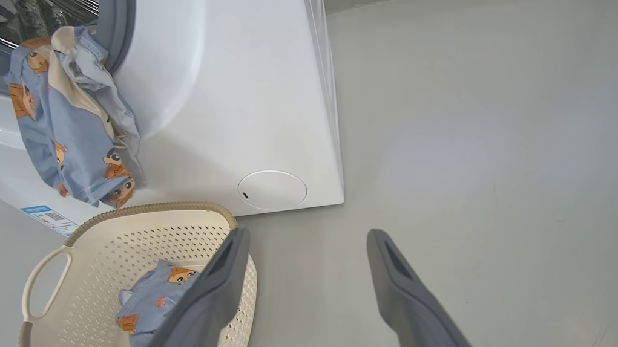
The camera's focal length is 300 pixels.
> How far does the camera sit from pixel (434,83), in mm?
632 millimetres
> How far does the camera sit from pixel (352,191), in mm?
518 millimetres
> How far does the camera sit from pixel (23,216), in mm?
660 millimetres
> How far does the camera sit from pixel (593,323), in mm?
332 millimetres
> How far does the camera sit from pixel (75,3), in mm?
460 millimetres
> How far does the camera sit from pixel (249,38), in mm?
275 millimetres
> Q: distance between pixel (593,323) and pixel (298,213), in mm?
408 millimetres
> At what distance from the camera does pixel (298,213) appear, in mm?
517 millimetres
